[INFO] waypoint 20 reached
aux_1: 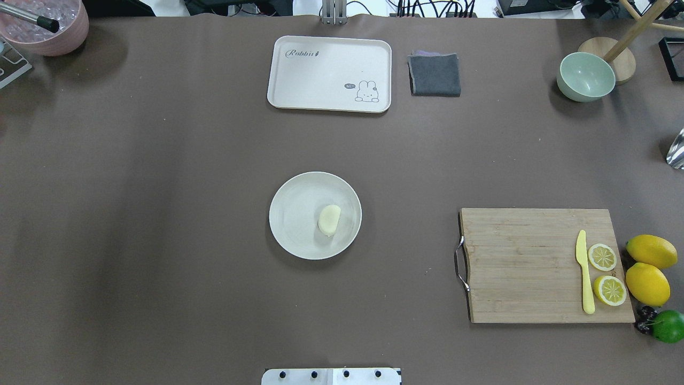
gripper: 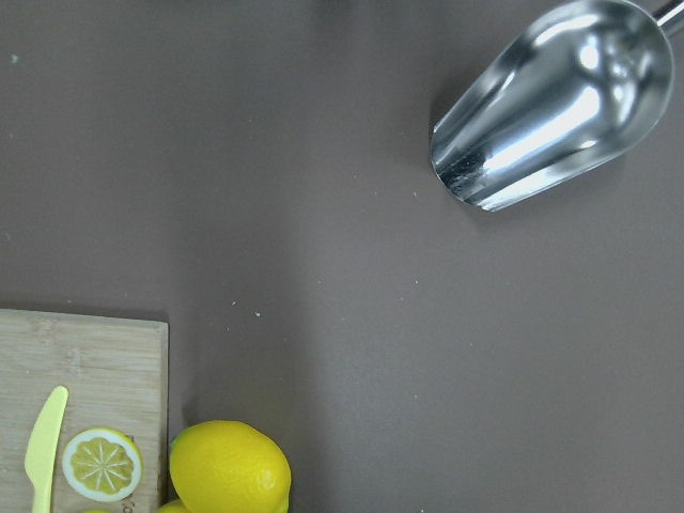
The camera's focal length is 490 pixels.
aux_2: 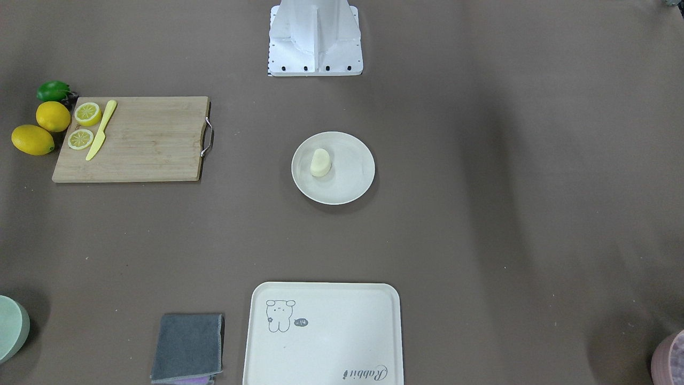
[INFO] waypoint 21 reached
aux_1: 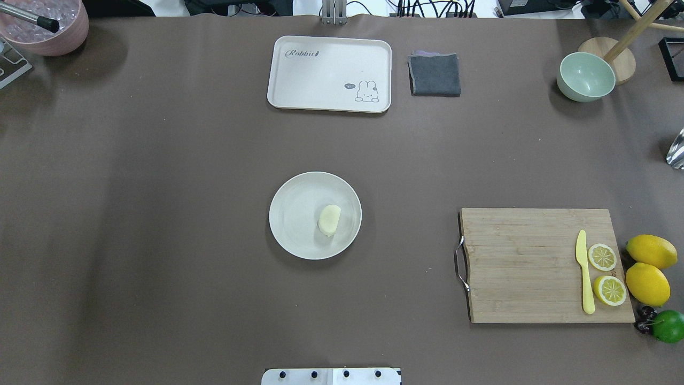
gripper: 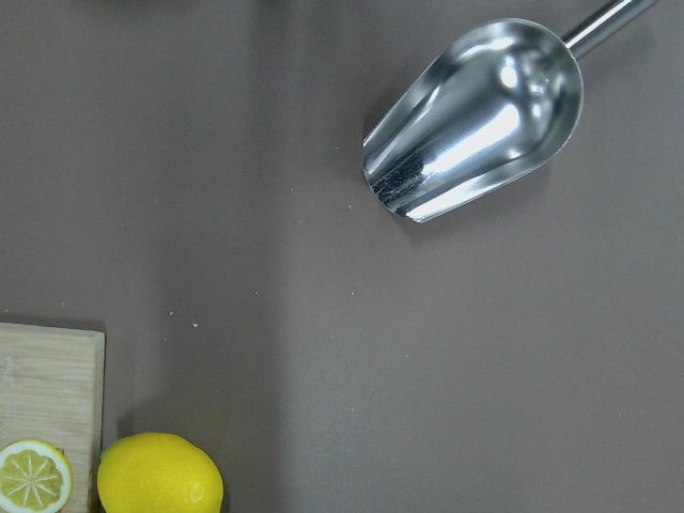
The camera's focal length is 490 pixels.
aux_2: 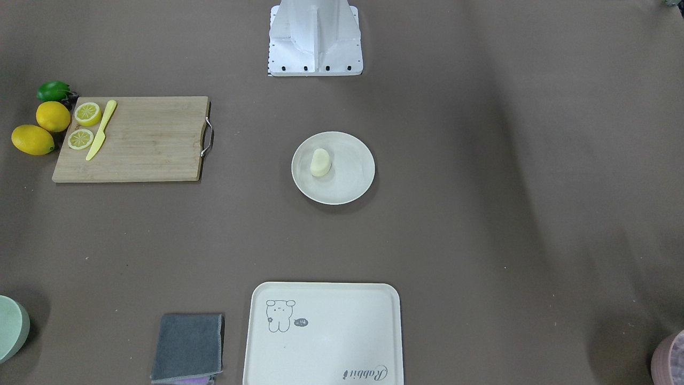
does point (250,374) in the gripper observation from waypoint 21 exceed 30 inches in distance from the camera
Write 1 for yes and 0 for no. 0
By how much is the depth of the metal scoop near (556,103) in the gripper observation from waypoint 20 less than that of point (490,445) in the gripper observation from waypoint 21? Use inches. 2.3
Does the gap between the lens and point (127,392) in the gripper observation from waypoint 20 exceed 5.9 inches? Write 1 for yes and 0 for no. 1
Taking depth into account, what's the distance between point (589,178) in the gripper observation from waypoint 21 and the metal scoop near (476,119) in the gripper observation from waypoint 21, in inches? 3.9
